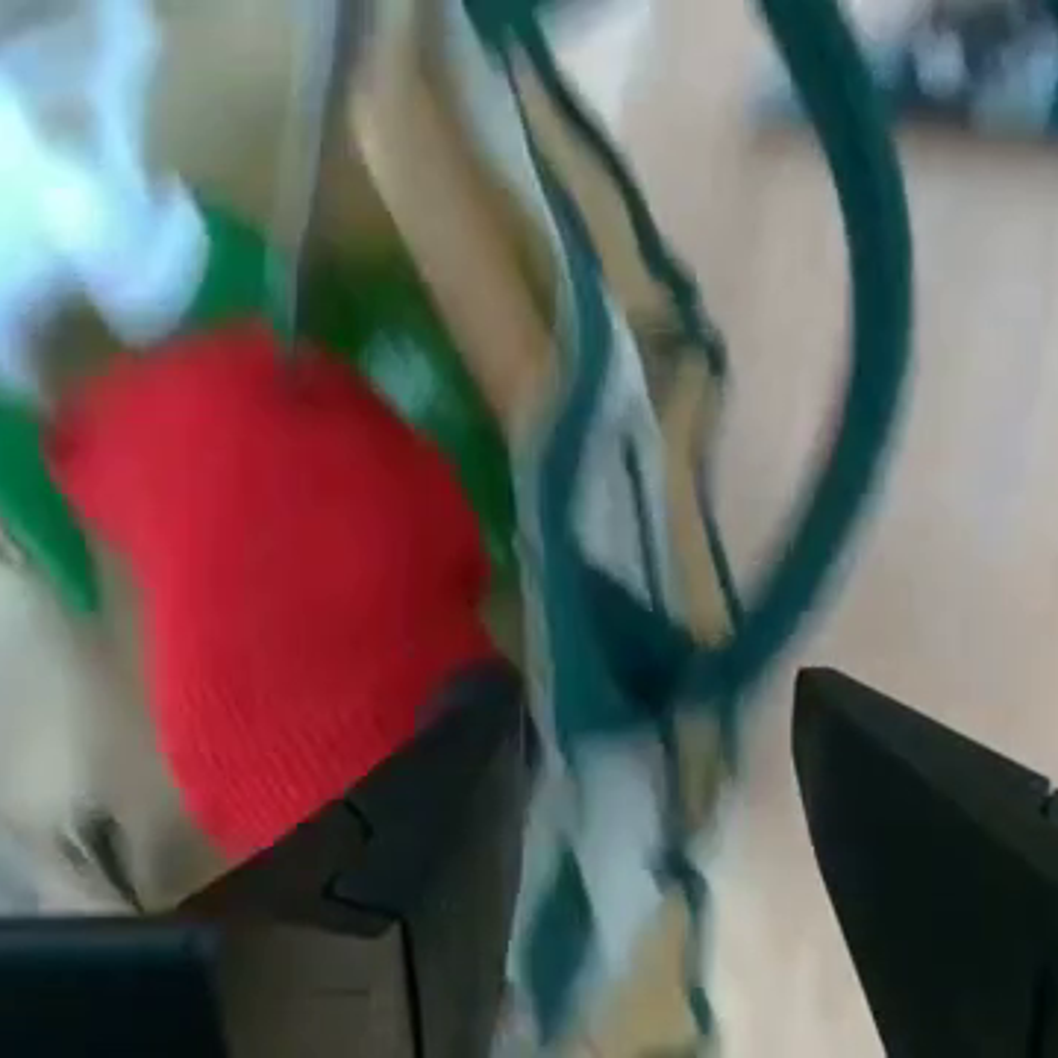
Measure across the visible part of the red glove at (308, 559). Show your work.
Real size: about 5.0 cm
Edges: (146, 624), (463, 499)
Size in the image = sqrt((463 - 146)^2 + (624 - 499)^2) = 341 px
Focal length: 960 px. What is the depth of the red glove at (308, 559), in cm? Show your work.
Depth = focal length * real size / size in the image = 960 * 5.0 / 341 = 14.1 cm
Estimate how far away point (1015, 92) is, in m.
0.231
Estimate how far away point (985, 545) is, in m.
0.237
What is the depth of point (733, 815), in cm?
24.9
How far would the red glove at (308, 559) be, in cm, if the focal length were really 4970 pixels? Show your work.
Depth = focal length * real size / size in the image = 4970 * 5.0 / 341 = 72.9 cm
